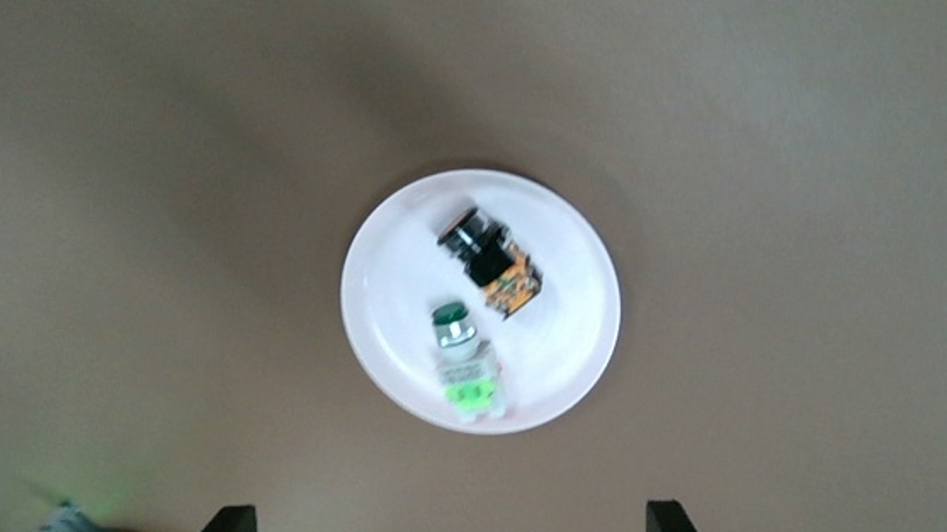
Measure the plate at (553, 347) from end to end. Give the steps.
Physical size ≈ 18.1 cm
Opposite edges: (342, 302), (619, 302)
Apparent size = 619 - 342 = 277 px
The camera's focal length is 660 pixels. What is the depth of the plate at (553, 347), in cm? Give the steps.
Depth = focal length · physical size / apparent size = 660 · 18.1 / 277 = 43.1 cm
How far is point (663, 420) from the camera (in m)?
0.452
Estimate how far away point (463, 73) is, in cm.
39.5
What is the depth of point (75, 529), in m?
0.563
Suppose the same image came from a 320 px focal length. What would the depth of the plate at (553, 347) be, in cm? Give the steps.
Depth = focal length · physical size / apparent size = 320 · 18.1 / 277 = 20.9 cm
